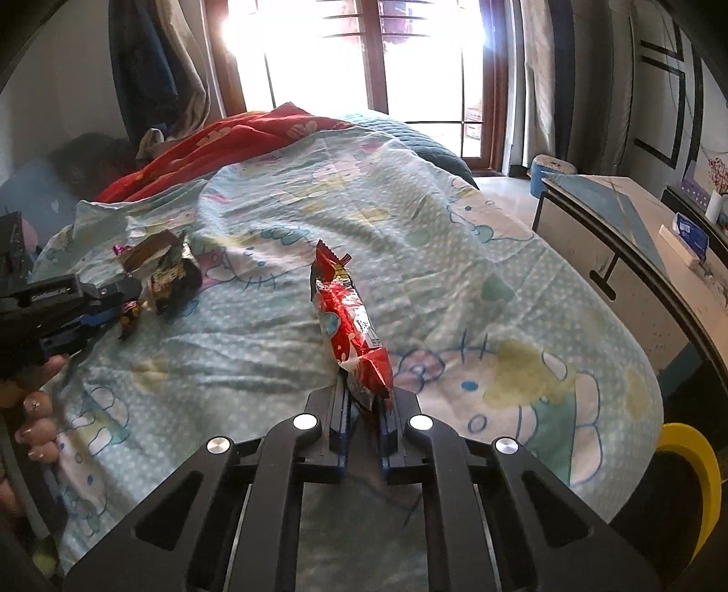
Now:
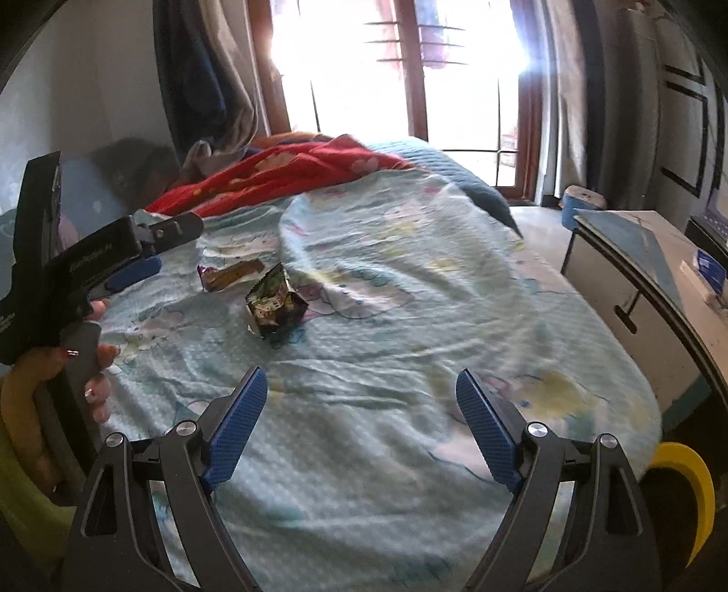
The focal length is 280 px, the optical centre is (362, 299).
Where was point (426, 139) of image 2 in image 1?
[386, 112]
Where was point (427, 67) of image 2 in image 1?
[388, 41]
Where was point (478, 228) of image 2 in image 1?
[417, 175]
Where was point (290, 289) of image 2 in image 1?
[185, 256]
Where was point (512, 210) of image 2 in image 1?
[477, 179]
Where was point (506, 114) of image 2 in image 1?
[470, 85]
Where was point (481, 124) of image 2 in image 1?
[444, 96]
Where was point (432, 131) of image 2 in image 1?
[393, 105]
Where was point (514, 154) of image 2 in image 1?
[480, 125]
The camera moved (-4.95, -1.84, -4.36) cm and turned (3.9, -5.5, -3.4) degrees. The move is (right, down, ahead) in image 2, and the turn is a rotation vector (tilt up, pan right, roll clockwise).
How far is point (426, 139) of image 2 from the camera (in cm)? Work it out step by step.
Same point in image 1: (386, 112)
Lens distortion: too large to triangulate
Estimated depth ≈ 144.1 cm
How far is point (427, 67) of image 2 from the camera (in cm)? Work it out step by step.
Same point in image 1: (388, 41)
Lens distortion: too large to triangulate
Estimated depth ≈ 119.6 cm
